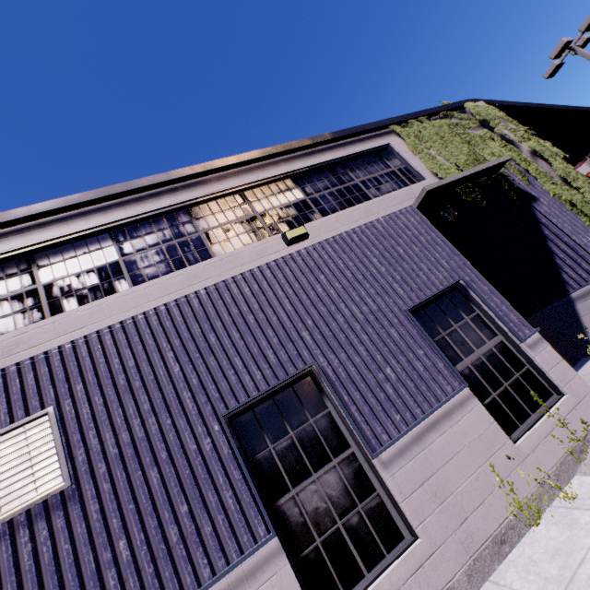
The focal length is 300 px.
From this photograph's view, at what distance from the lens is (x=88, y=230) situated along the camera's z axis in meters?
5.24

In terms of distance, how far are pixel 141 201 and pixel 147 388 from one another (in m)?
3.60

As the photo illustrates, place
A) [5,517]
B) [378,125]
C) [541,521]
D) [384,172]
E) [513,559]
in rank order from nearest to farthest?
[5,517] → [513,559] → [541,521] → [384,172] → [378,125]

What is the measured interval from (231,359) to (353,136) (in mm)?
6513

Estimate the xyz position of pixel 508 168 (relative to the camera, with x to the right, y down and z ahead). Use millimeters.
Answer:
(5731, -3404, 7922)

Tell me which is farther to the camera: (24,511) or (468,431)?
(468,431)

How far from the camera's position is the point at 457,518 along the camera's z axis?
3.82 metres

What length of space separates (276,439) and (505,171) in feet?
28.5

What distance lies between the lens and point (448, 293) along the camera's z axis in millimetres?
5781

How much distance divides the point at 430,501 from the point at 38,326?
596 centimetres

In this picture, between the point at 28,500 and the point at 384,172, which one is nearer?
the point at 28,500

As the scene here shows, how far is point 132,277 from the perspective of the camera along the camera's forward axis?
5027 millimetres

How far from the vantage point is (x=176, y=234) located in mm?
5582

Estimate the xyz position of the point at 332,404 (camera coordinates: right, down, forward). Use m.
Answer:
(0.56, 1.63, 4.41)

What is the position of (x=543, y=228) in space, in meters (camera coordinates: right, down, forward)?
(6.14, -1.65, 7.29)

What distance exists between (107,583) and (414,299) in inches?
221

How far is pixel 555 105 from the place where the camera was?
9.92 metres

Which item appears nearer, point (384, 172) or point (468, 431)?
point (468, 431)

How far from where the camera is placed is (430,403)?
4.51 metres

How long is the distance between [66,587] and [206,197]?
584cm

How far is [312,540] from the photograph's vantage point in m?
3.62

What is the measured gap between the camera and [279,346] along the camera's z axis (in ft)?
15.2

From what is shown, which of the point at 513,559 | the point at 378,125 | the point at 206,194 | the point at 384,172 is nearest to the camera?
the point at 513,559
